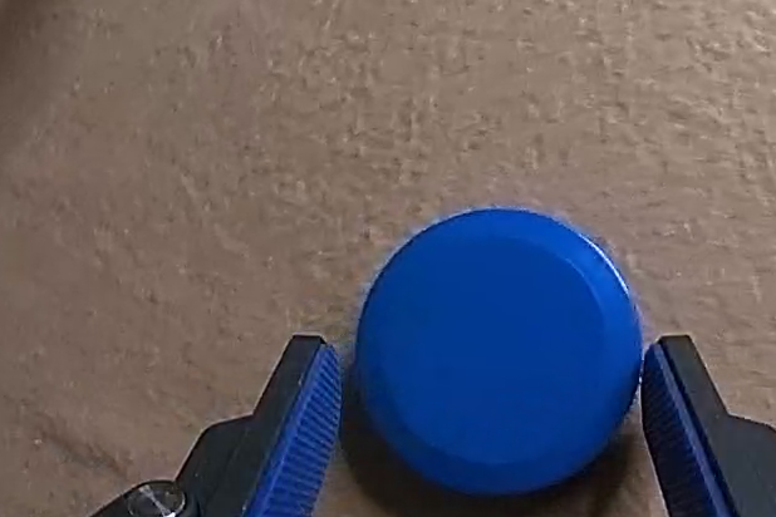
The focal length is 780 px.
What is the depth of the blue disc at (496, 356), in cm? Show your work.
Physical size ~ 4.7 cm
Endpoints: (477, 494), (518, 209)
Size in pixels = sqrt((518 - 477)**2 + (494 - 209)**2) = 288 px
Depth = focal length * physical size / size in pixels = 780 * 4.7 / 288 = 12.7 cm
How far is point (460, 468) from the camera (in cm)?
11.7
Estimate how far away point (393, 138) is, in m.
0.16
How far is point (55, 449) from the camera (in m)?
0.15
